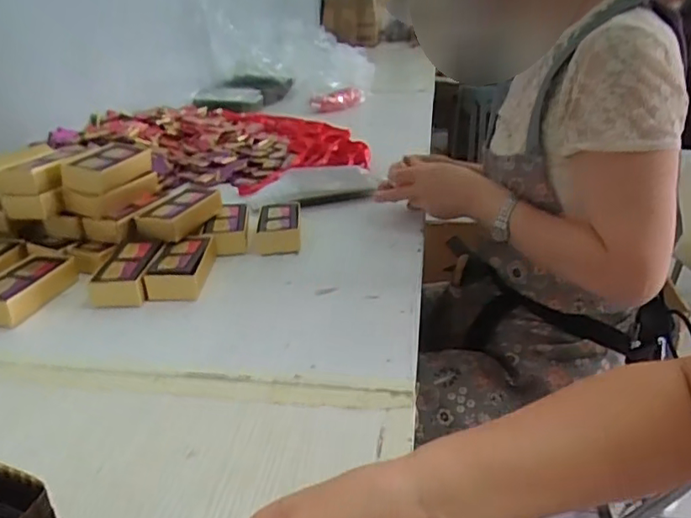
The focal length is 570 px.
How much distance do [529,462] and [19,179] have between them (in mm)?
641

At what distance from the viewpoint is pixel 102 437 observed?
0.44 m

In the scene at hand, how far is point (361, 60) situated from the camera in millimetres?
2239

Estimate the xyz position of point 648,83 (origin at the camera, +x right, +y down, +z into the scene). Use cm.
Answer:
(30.4, -17.6, 57.1)

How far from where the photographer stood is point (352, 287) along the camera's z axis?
0.65 metres

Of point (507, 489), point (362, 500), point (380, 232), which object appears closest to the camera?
point (362, 500)

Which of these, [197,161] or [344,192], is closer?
[344,192]

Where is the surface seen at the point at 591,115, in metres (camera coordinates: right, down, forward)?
(0.253, -0.147, 0.584)

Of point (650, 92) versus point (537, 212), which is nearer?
point (650, 92)

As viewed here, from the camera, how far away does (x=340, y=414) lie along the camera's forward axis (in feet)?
1.48

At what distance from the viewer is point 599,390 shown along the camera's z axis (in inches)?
12.65

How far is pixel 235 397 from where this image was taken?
0.48 metres

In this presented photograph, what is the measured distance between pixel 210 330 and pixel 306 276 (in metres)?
0.14

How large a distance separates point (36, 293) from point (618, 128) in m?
0.64

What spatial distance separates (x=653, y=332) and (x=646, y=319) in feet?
0.09

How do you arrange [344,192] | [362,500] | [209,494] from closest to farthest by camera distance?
1. [362,500]
2. [209,494]
3. [344,192]

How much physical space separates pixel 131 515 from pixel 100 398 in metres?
0.14

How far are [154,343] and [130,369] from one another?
1.45 inches

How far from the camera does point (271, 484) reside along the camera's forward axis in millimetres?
391

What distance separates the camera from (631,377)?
0.33 meters

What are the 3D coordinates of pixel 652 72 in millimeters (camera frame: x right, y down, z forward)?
(309, -187, 571)

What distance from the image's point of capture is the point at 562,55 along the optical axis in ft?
2.10
